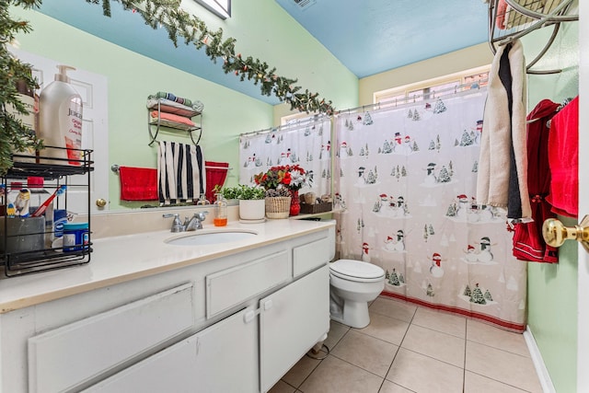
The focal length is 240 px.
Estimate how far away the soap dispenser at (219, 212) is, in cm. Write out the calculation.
Edges: (220, 193), (220, 226)
True span ≈ 20.3 cm
Apparent span = 226 - 193 = 33 px
Distance from the camera = focal length × true span / apparent span = 240 × 20.3 / 33 = 147.6 cm
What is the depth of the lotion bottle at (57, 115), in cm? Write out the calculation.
Edges: (61, 65), (58, 164)
True span ≈ 27.1 cm
Apparent span = √((61 - 58)² + (164 - 65)²) = 99 px
Distance from the camera = focal length × true span / apparent span = 240 × 27.1 / 99 = 65.7 cm
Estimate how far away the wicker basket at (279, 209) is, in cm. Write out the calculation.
Edges: (265, 207), (290, 207)
True span ≈ 17.7 cm
Apparent span = 290 - 265 = 25 px
Distance from the camera = focal length × true span / apparent span = 240 × 17.7 / 25 = 169.9 cm
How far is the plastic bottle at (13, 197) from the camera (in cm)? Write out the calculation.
Edges: (14, 181), (14, 215)
True span ≈ 11.1 cm
Apparent span = 215 - 181 = 34 px
Distance from the camera = focal length × true span / apparent span = 240 × 11.1 / 34 = 78.4 cm
